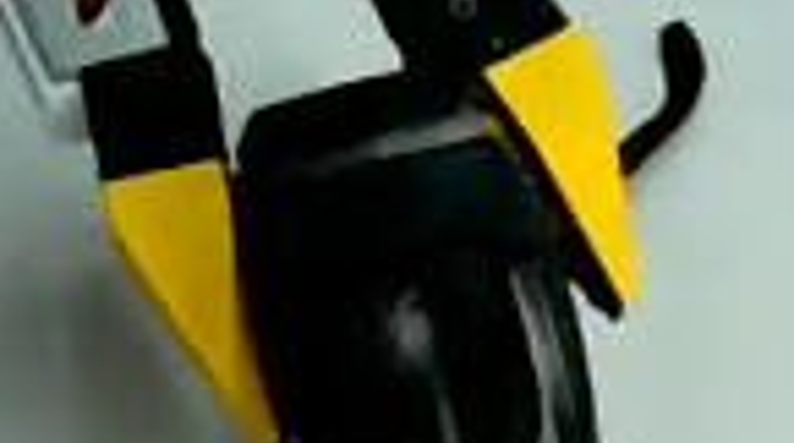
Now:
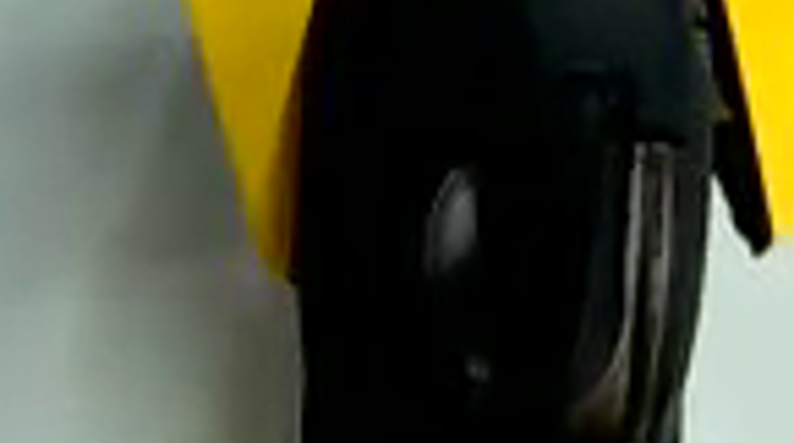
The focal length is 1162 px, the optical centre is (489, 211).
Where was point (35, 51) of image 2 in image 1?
out of view
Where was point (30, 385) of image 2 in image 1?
out of view
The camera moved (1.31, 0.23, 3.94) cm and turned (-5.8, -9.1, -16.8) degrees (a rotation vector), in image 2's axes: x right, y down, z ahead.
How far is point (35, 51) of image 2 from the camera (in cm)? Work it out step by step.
Same point in image 1: out of view, so can't triangulate
Depth by eye ≈ 27.6 cm
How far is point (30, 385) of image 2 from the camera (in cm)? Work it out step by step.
Same point in image 1: out of view, so can't triangulate
Depth by eye ≈ 18.4 cm
